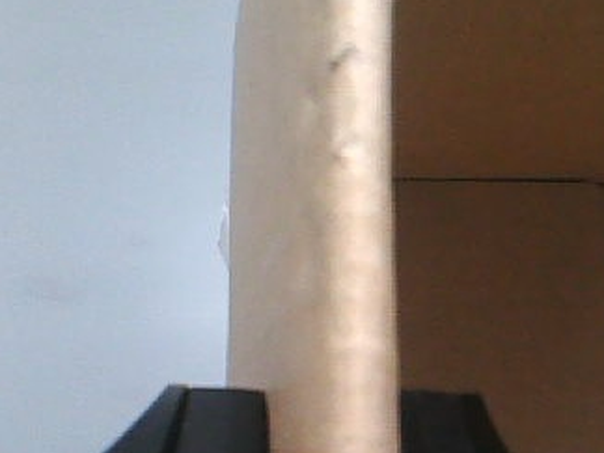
Prompt: Depth to the surface at (493, 276), please. [inches] Round it.
Response: Around 13 inches.

Prompt: Which is closer: the surface at (427, 399), the surface at (558, 351)?
Response: The surface at (427, 399).

Prompt: What's the distance to the surface at (591, 191) from the camera position, in inches? Round it.
Response: Around 14 inches.

Prompt: What's the camera's distance to the surface at (565, 127), in inches? Round it.
Response: Around 12 inches.

Prompt: The surface at (351, 381) and the surface at (247, 40): which is further from the camera?
Response: The surface at (247, 40).

